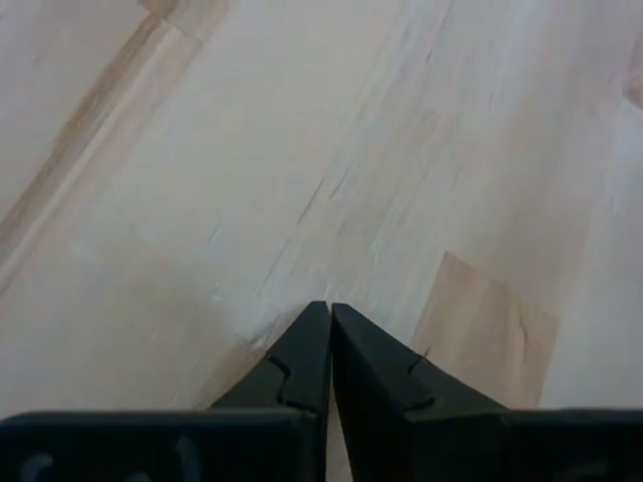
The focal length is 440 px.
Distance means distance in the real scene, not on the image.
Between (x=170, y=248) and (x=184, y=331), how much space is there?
2.0 cm

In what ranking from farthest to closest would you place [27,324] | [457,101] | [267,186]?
[457,101]
[267,186]
[27,324]

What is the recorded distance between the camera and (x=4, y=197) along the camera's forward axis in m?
0.091

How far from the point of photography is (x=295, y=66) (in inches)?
4.84

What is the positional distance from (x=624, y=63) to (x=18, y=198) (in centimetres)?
20.5

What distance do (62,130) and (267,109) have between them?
51mm

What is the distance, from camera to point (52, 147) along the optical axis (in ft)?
0.317

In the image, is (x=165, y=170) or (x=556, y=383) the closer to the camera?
(x=165, y=170)

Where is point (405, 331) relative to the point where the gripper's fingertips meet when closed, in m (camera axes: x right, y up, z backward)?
(0.020, -0.004, -0.007)

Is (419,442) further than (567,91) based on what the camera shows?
No

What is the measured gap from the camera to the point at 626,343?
0.462ft

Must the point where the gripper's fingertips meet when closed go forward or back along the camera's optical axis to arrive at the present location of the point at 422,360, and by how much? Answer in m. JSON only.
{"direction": "back", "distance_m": 0.035}

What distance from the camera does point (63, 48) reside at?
102 millimetres

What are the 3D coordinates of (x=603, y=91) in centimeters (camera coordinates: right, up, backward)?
(10.0, 5.3, -16.2)

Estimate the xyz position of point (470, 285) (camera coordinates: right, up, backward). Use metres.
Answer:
(0.042, -0.013, -0.126)

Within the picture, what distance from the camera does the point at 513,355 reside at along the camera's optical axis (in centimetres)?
12.6

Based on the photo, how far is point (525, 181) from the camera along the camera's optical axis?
0.141 metres

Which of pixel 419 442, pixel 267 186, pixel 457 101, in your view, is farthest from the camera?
pixel 457 101

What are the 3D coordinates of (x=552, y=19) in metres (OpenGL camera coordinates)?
(0.083, 0.080, -0.162)

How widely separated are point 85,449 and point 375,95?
0.388ft

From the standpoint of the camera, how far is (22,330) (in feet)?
0.281

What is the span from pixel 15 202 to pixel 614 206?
0.579ft

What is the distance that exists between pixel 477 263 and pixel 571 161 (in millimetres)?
54

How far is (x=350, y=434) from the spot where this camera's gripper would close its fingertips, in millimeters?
31

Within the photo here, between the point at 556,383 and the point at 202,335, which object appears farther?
the point at 556,383

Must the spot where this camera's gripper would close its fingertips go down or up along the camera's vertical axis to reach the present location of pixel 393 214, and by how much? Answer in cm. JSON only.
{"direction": "up", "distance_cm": 2.7}

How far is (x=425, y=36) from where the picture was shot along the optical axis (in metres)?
0.141
